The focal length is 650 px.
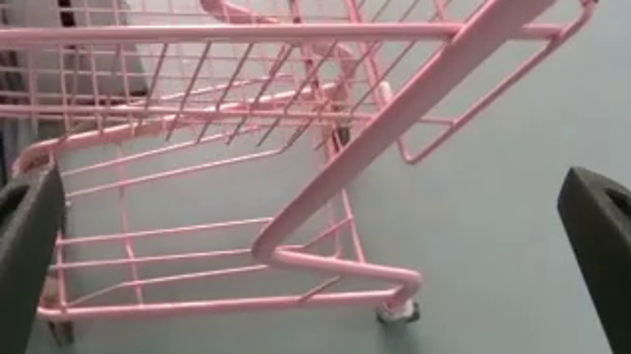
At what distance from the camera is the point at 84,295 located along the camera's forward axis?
1003 mm

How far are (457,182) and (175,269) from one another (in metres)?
0.58

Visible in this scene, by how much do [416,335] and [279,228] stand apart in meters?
0.59

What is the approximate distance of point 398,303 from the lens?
1047 millimetres

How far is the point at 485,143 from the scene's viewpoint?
53.26 inches

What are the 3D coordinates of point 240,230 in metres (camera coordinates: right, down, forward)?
(-0.134, 0.096, 1.139)

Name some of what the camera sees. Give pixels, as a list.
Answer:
- cart [143,36]

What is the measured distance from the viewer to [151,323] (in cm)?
103.2

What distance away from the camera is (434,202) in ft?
4.16

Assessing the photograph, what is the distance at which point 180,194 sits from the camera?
3.775 ft

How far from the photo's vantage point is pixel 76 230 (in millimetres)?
1074

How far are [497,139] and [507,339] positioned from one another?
0.41 m

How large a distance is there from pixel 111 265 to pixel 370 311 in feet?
1.48

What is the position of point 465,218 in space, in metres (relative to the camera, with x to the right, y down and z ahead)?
(0.284, 0.082, 1.270)

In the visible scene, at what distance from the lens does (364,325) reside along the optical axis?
112.8 centimetres
